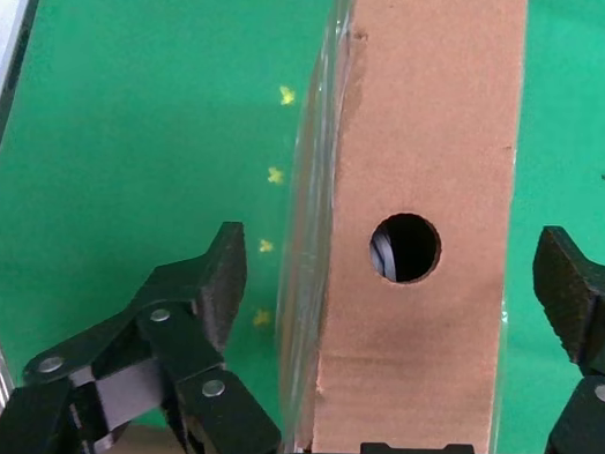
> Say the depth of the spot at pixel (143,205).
Around 36.9 cm
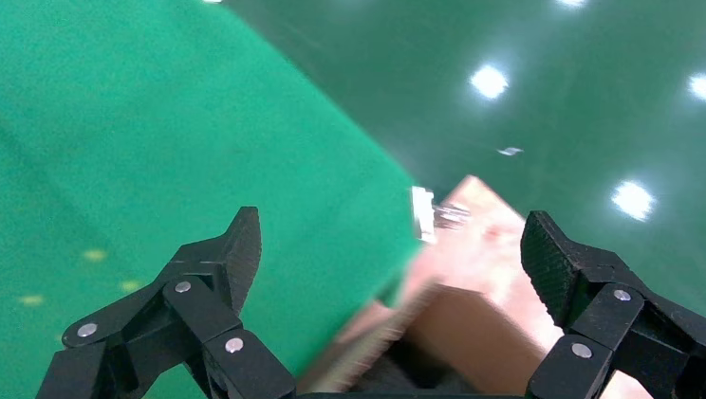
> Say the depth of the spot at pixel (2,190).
Around 46.3 cm
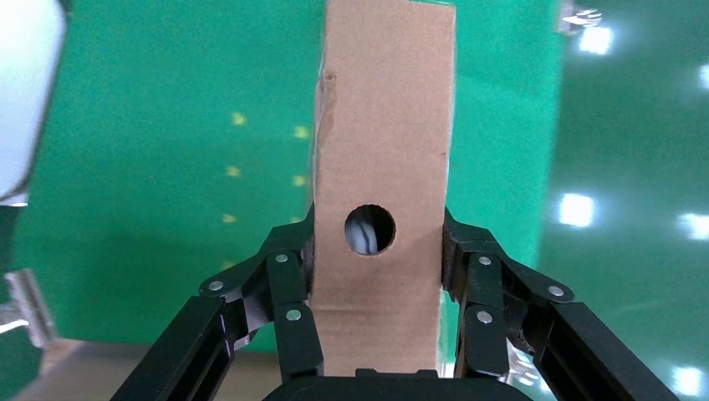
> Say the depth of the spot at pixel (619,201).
Around 49.2 cm
